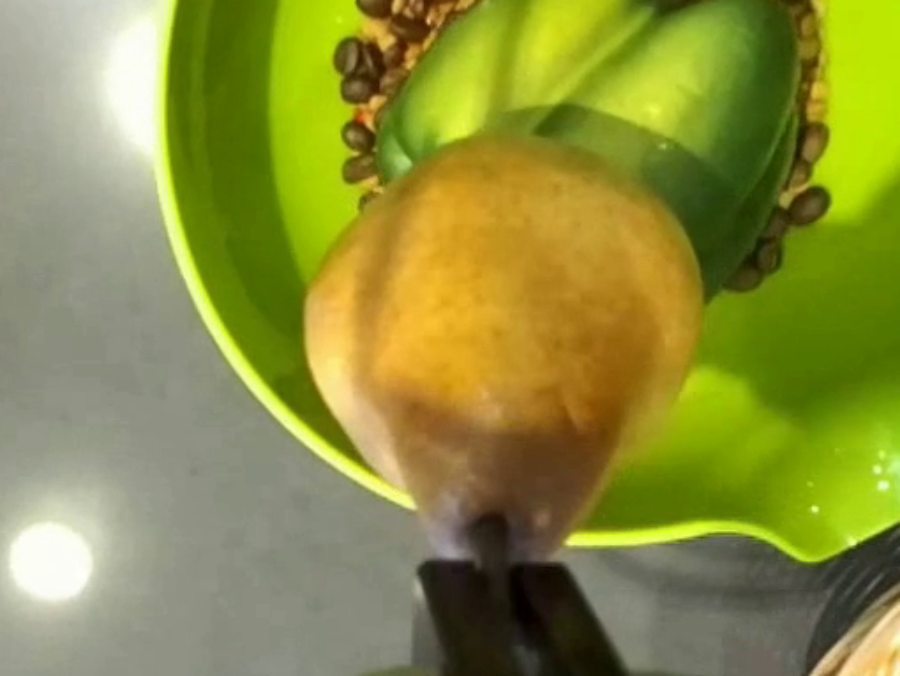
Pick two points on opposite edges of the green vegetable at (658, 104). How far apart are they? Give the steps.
Real size ~ 8.5 cm
Edges: (445, 32), (791, 149)
Size in the image = sqrt((791 - 445)**2 + (149 - 32)**2) = 365 px
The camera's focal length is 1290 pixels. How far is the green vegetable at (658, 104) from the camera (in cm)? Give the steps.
Distance from the camera = focal length * real size / size in the image = 1290 * 8.5 / 365 = 30.0 cm
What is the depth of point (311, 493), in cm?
40.2
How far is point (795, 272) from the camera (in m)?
0.33
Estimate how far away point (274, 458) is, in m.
0.40
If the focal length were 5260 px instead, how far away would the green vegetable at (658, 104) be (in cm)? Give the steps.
Distance from the camera = focal length * real size / size in the image = 5260 * 8.5 / 365 = 122.5 cm
